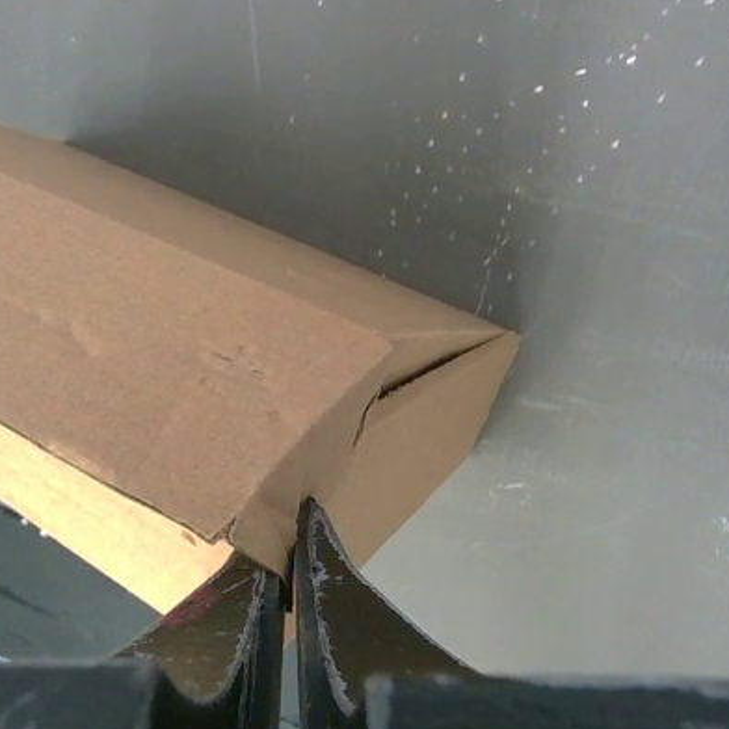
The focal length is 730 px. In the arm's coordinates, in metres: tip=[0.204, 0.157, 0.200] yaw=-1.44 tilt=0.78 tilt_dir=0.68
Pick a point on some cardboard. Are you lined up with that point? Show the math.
Cardboard: at (138, 365)
Where the gripper would land, going straight down: (364, 469)
Error right in the image ≈ -0.027 m
Error up in the image ≈ 0.031 m
Image right, in the arm's axes = (cos(yaw), sin(yaw)) = (cos(-1.44), sin(-1.44)) = (0.130, -0.991)
Image up, in the arm's axes = (-sin(yaw), cos(yaw)) = (0.991, 0.130)
Move = error right × image right + error up × image up = -0.027 × (0.130, -0.991) + 0.031 × (0.991, 0.130) = (0.027, 0.031) m
New position = tip + move = (0.204, 0.157) + (0.027, 0.031) = (0.231, 0.188) m
Distance to move = √(0.027² + 0.031²) = 0.041 m
Lined up (within 0.02 m)? 0.041 ≥ 0.02, so no
